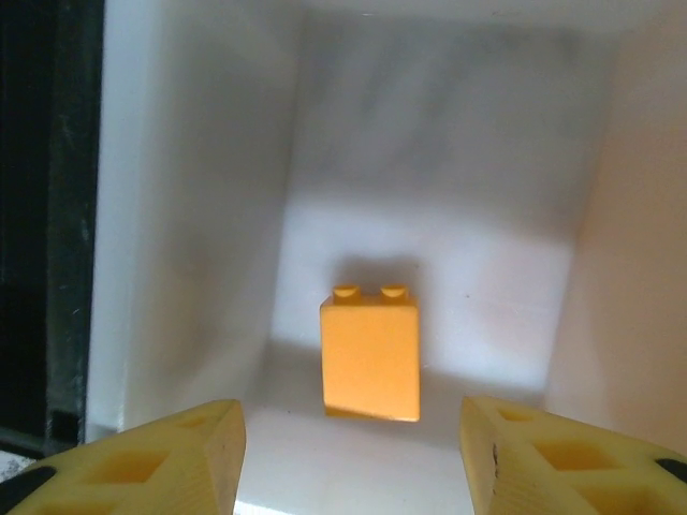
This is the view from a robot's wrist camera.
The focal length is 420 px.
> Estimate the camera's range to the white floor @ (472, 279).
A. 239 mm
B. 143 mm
B.
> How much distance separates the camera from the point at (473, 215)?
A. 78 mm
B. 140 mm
B.
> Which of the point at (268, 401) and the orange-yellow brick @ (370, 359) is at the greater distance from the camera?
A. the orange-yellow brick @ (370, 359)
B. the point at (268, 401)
B.
